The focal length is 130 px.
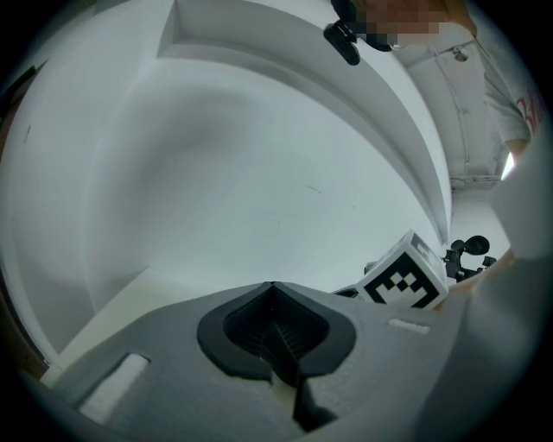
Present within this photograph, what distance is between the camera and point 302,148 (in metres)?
0.319

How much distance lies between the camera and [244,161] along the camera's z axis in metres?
0.274

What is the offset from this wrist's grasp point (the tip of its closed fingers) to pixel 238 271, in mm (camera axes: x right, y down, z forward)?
(-94, 70, 180)

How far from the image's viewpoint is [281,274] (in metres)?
0.326

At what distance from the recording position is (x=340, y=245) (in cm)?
38.8

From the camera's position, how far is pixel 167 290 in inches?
9.44

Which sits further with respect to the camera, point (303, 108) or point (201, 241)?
point (303, 108)

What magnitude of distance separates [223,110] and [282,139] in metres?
0.162

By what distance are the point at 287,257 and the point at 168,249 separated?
28.2 centimetres

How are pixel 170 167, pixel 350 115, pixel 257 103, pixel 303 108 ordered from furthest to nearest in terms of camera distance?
1. pixel 350 115
2. pixel 303 108
3. pixel 257 103
4. pixel 170 167

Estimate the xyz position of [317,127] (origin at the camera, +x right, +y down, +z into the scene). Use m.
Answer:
(0.125, -0.274, 0.330)

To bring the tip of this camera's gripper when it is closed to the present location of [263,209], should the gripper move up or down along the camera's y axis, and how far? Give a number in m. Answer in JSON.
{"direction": "up", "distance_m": 0.077}

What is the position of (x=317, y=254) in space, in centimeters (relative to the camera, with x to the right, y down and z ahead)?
(12.1, 10.0, 35.9)

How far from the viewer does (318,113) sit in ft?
1.075

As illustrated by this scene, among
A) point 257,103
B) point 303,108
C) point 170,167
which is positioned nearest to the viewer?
point 170,167

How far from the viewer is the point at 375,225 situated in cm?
45.2

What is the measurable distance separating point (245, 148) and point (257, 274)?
30.3cm

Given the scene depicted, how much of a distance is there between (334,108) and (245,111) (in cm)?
31.7

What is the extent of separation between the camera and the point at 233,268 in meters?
0.286

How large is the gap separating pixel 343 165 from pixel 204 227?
0.429 meters

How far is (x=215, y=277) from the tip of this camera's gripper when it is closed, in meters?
0.235

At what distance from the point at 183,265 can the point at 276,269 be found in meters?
0.223

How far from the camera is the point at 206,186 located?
25.2cm

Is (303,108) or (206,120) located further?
(303,108)

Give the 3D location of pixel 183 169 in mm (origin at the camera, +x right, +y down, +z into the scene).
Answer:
(-193, -106, 232)

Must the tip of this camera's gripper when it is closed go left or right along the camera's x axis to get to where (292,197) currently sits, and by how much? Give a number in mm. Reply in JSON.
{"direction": "right", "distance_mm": 34}

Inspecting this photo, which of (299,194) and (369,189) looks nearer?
(299,194)
